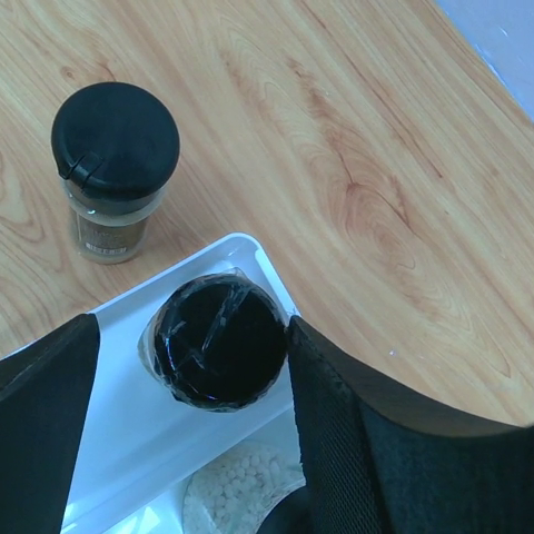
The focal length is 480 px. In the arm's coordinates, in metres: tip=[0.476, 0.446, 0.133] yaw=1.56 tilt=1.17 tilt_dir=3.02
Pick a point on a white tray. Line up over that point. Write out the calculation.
White tray: at (150, 439)
Going straight down, the gripper lands at: (187, 326)
Gap right in the picture ≈ 0.003 m
Gap up in the picture ≈ -0.040 m
Picture right, in the arm's axes = (cos(yaw), sin(yaw)) = (cos(1.56), sin(1.56)) = (0.011, 1.000)
Picture up, in the arm's axes = (-sin(yaw), cos(yaw)) = (-1.000, 0.011)
Move = gap right × picture right + gap up × picture up = 0.003 × (0.011, 1.000) + (-0.040) × (-1.000, 0.011) = (0.040, 0.003) m
Target = tip + move = (0.476, 0.446) + (0.040, 0.003) = (0.516, 0.449) m
Length of the move = √(0.040² + 0.003²) = 0.040 m
Lined up before moving (within 0.02 m)? 0.040 ≥ 0.02, so no
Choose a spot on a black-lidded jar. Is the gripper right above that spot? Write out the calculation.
Black-lidded jar: at (115, 132)
Going straight down, the gripper lands at: (187, 326)
Gap right in the picture ≈ -0.026 m
Gap up in the picture ≈ 0.059 m
Picture right, in the arm's axes = (cos(yaw), sin(yaw)) = (cos(1.56), sin(1.56)) = (0.011, 1.000)
Picture up, in the arm's axes = (-sin(yaw), cos(yaw)) = (-1.000, 0.011)
Move = gap right × picture right + gap up × picture up = -0.026 × (0.011, 1.000) + 0.059 × (-1.000, 0.011) = (-0.059, -0.025) m
Target = tip + move = (0.476, 0.446) + (-0.059, -0.025) = (0.417, 0.421) m
Length of the move = √((-0.059)² + (-0.025)²) = 0.064 m
Lined up (within 0.02 m)? 0.064 ≥ 0.02, so no
